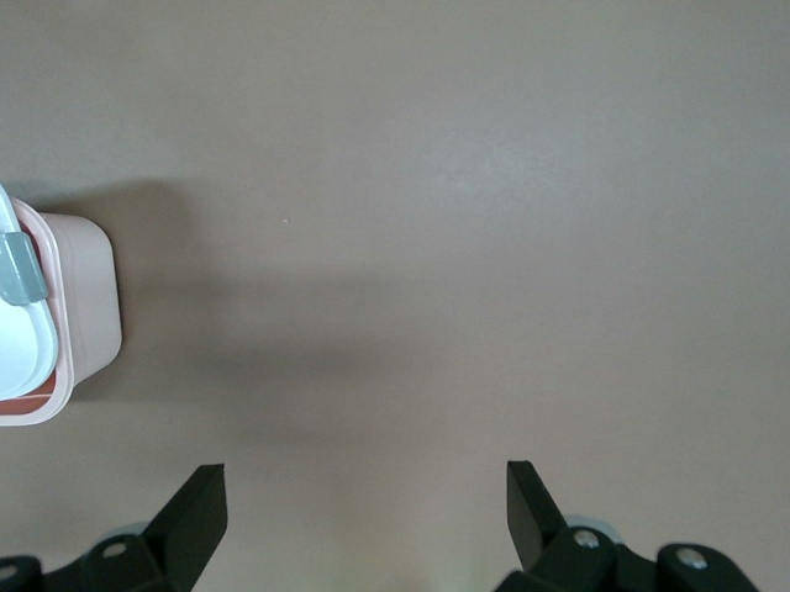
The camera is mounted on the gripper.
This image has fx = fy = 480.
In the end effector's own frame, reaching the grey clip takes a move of 33.4 cm left, 5.4 cm up and 28.4 cm forward.
